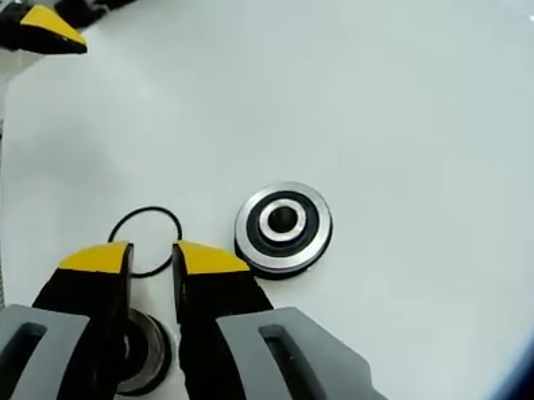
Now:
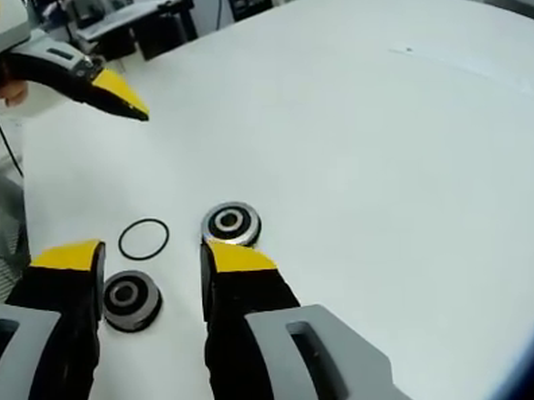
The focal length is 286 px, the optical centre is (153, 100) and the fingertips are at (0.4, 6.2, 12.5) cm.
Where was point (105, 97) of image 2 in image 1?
[39, 35]
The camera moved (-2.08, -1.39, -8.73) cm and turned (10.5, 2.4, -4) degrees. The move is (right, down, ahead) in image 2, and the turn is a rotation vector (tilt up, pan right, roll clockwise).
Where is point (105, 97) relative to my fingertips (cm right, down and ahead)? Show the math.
In image 1: (39, 35)
Lens distortion: too large to triangulate
Estimated depth ≈ 20.1 cm
Right of the camera = (x − centre x) × depth / focal length = (105 − 153) × 20.1 / 286 = -3.4 cm
Down from the camera = (y − centre y) × depth / focal length = (97 − 100) × 20.1 / 286 = -0.2 cm
From the fingertips = (right, down, depth) − fingertips = (-3.4, -0.2, 20.1) − (0.4, 6.2, 12.5) = (-3.8, -6.4, 7.6) cm
If I closed now, would that point be between the fingertips? no
